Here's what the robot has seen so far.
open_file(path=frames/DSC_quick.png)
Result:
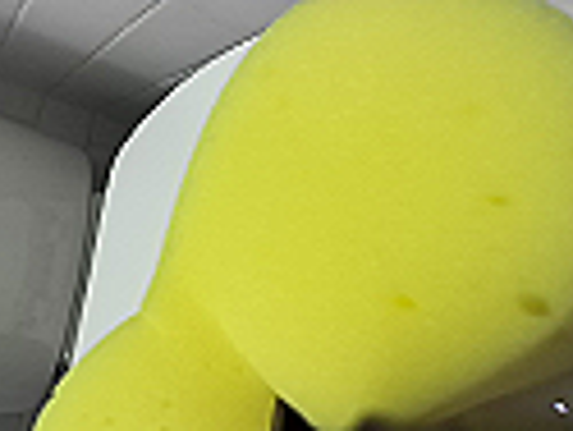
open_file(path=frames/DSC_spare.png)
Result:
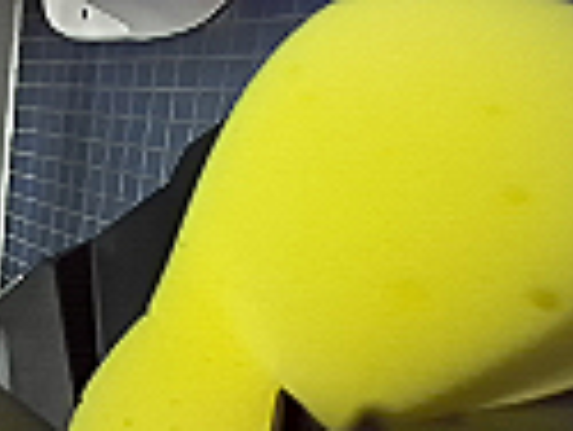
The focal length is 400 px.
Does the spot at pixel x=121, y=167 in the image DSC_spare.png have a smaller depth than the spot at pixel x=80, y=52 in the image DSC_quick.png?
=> no
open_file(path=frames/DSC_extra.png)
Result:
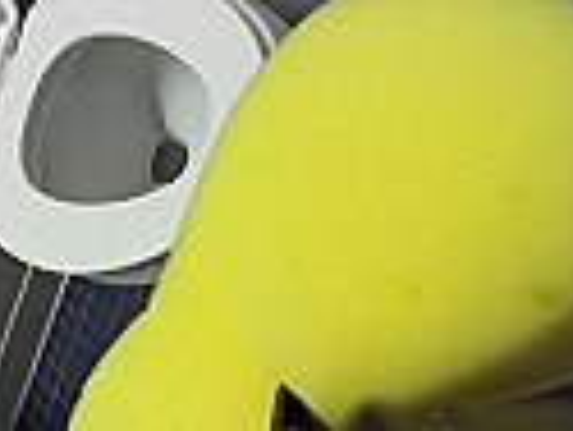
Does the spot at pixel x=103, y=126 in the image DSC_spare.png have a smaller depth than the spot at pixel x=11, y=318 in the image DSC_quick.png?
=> no
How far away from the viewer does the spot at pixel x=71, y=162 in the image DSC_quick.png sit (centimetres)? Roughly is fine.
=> 45 centimetres
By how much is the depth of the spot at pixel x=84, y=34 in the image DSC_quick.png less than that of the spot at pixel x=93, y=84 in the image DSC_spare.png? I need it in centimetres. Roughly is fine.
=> 36 centimetres
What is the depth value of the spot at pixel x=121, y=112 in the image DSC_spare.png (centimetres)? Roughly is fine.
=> 72 centimetres
